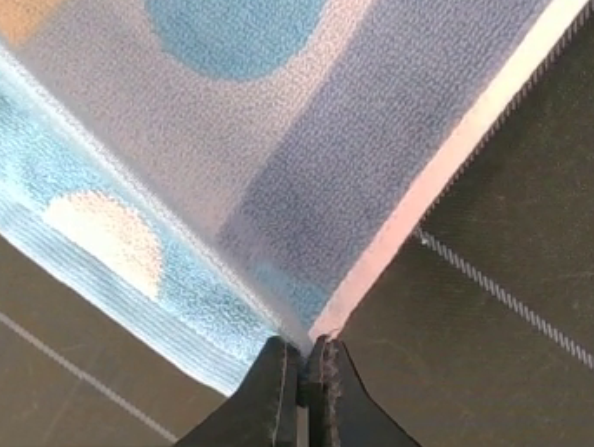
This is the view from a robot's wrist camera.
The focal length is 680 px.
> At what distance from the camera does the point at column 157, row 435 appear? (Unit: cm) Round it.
22 centimetres.
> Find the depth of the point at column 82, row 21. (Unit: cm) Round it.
18 centimetres.
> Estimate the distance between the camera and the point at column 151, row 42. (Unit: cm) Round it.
17 centimetres.
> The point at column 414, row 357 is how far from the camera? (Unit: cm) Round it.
19 centimetres.
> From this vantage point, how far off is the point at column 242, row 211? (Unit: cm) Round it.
18 centimetres.
